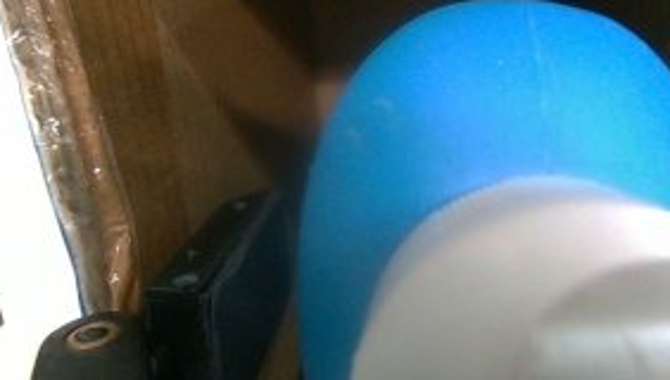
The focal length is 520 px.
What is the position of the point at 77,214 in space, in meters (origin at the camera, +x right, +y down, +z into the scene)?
(-0.038, 0.004, 0.082)

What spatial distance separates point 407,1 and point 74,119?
166 millimetres

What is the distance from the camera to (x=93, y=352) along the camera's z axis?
0.07 metres

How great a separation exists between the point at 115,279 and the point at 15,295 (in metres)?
0.26

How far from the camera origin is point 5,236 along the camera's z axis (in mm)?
288

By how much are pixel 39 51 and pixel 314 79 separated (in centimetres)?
15.4

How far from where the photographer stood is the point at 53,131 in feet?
0.26

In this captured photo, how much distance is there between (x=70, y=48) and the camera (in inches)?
3.11

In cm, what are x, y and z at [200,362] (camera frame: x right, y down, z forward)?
(-2.0, 2.6, 8.0)

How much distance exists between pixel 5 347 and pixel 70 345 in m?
0.28

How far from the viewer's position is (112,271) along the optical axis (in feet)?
0.27

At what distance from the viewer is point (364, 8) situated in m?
0.22

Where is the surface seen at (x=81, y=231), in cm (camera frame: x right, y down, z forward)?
(-3.7, 0.6, 8.0)

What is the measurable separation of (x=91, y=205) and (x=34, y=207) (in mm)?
228

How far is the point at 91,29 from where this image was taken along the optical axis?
3.17 inches

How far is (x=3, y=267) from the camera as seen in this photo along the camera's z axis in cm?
29.3

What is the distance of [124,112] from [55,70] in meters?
0.01

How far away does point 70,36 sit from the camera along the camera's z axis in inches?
3.06
